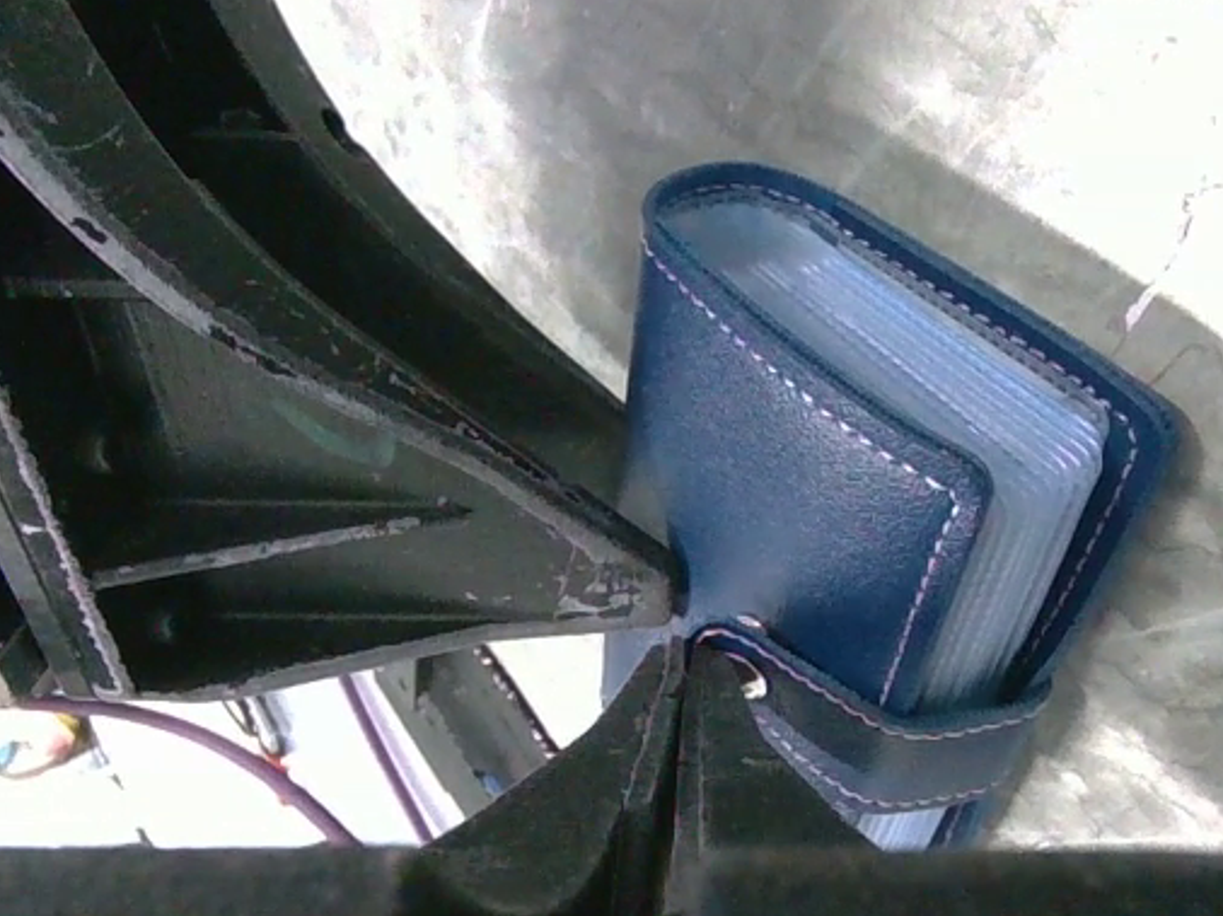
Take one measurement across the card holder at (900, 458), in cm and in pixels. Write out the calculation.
Real span ≈ 6.8 cm
Opposite edges: (631, 380), (1063, 642)
Apparent span = sqrt((1063 - 631)^2 + (642 - 380)^2) = 505 px
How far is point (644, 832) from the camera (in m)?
0.083
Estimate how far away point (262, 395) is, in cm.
14.0
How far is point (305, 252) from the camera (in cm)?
15.5
